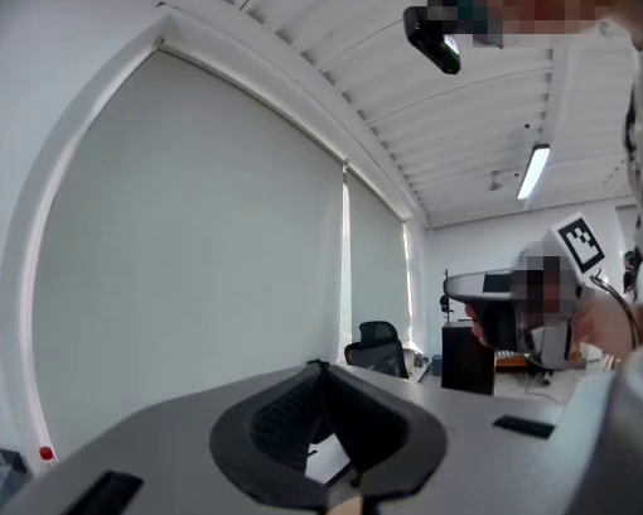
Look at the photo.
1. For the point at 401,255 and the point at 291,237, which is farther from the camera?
the point at 401,255
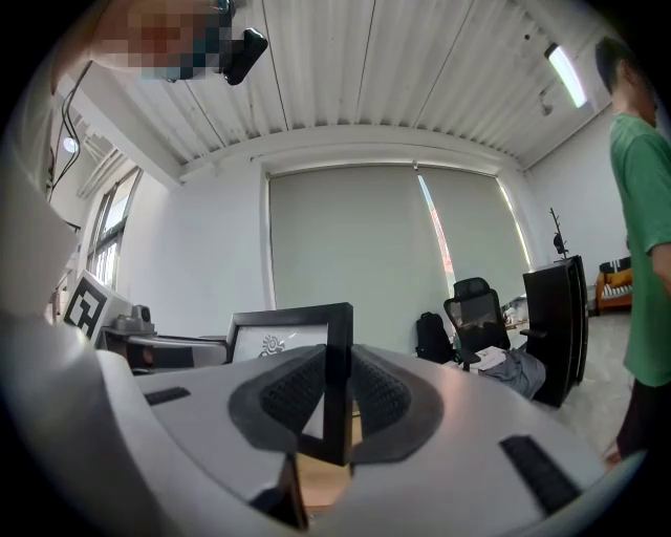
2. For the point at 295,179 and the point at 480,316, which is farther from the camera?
the point at 295,179
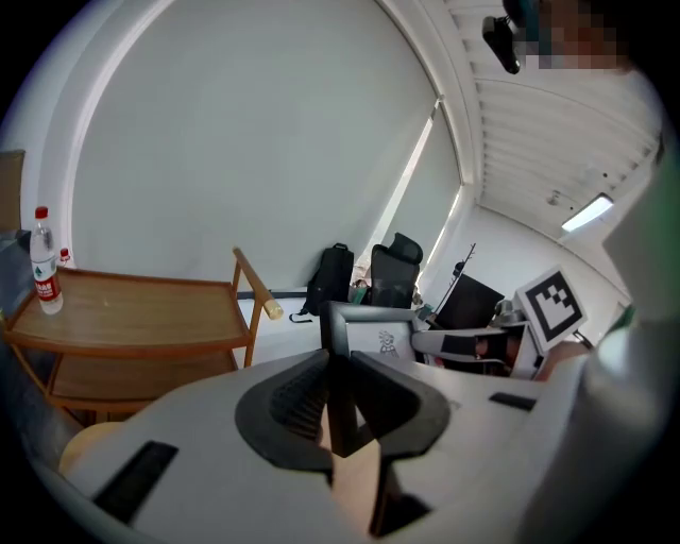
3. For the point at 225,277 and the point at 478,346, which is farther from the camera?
the point at 225,277
